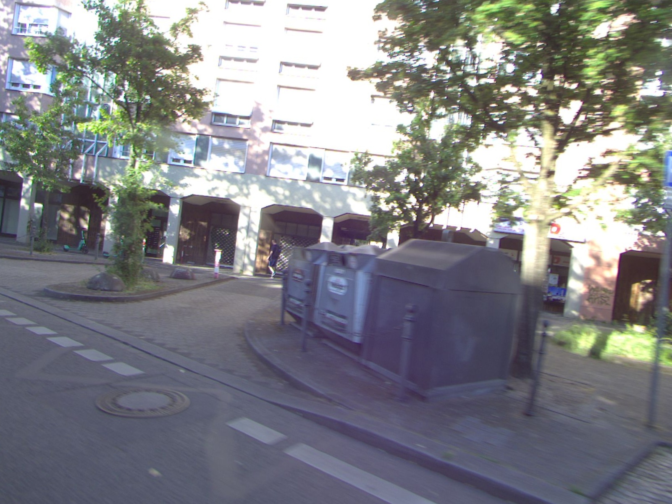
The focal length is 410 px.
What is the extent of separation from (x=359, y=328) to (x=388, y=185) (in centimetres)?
844

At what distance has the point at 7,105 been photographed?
21451 millimetres

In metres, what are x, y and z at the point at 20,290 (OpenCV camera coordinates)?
(-6.88, 0.82, 9.15)

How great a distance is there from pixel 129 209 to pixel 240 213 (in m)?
10.1

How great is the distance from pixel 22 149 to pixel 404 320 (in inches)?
669

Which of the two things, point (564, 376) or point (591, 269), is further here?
point (591, 269)

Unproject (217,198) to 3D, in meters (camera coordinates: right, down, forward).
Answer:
(-5.75, -2.51, 20.31)

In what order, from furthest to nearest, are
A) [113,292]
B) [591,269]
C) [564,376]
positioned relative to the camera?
[591,269]
[113,292]
[564,376]

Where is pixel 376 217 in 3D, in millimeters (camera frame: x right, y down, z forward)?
(1355, -1109, 14005)

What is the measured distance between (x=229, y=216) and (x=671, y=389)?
66.7 feet

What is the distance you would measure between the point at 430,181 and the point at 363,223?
9.24 meters

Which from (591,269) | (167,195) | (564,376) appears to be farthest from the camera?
(167,195)

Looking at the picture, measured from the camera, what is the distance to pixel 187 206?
22994mm

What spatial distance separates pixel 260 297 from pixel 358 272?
748 centimetres

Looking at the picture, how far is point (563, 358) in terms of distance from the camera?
8450 mm

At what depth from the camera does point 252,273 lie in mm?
20030

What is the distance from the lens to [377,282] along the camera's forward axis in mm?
5402

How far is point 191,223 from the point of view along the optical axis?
22.9 metres

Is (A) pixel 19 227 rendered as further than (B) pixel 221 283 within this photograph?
Yes

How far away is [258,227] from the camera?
65.8ft

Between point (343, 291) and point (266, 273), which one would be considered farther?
point (266, 273)

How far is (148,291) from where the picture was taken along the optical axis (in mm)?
10399

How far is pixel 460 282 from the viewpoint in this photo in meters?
4.63
